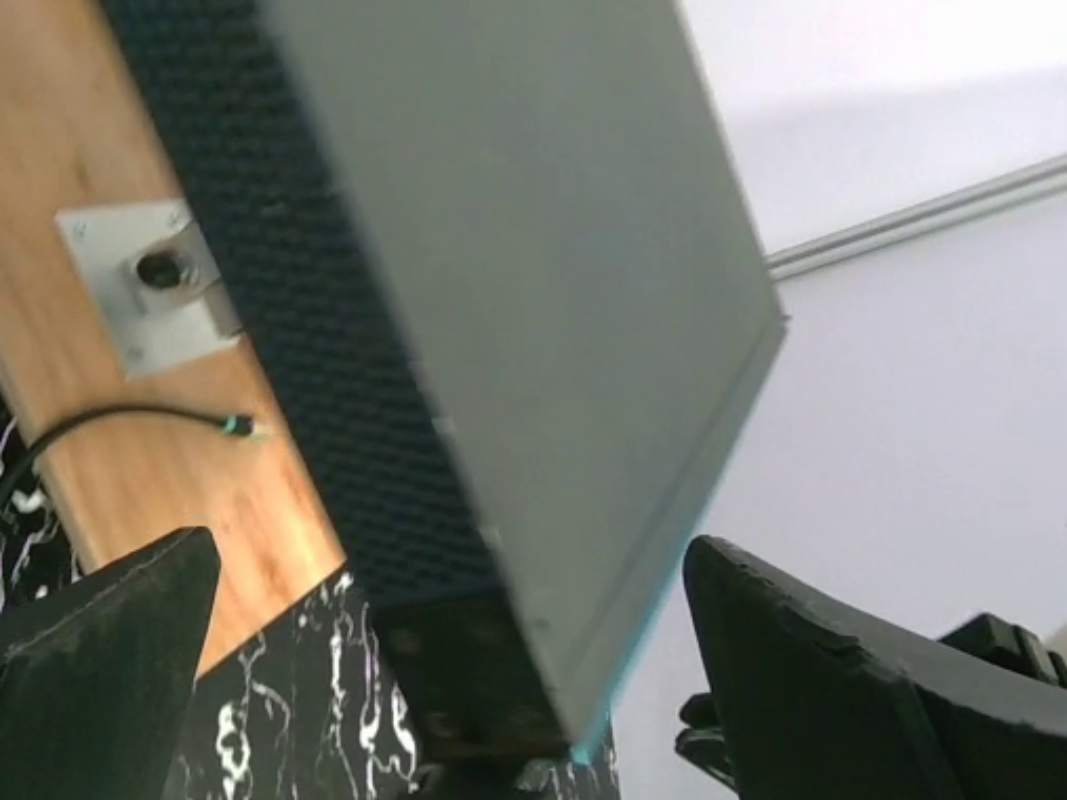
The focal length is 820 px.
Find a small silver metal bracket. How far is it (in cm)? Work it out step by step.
Pixel: (146, 264)
Opposite edges: (120, 205), (185, 360)
Size in pixels = √((185 - 120)² + (360 - 205)²) = 168 px
True size ≈ 10.1 cm
Distance from the camera = focal length · true size / size in pixels = 820 · 10.1 / 168 = 49.3 cm
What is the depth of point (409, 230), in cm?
18.1
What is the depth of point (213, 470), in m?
0.511
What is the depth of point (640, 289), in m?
0.310
